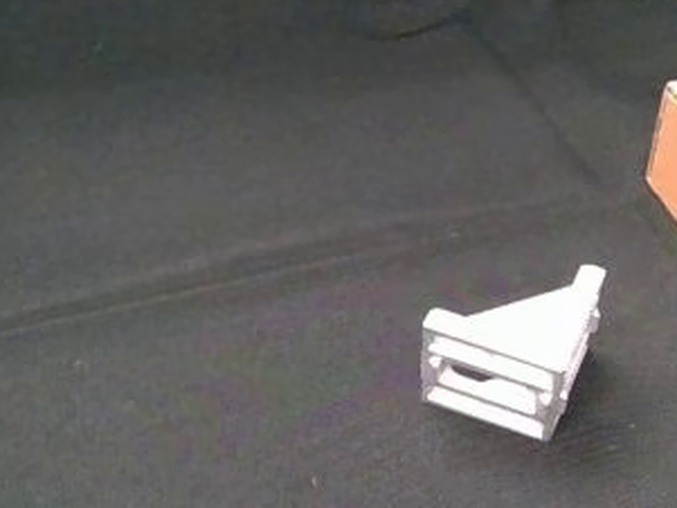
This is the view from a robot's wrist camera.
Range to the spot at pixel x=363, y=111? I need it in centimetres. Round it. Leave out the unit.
37
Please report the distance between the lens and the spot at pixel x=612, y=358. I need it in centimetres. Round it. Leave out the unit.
26
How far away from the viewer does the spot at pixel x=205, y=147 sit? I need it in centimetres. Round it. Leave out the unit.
35
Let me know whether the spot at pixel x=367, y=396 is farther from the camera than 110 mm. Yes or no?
yes
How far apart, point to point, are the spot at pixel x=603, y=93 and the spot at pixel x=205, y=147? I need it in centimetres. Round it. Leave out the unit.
16
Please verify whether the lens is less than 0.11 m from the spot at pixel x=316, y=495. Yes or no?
no
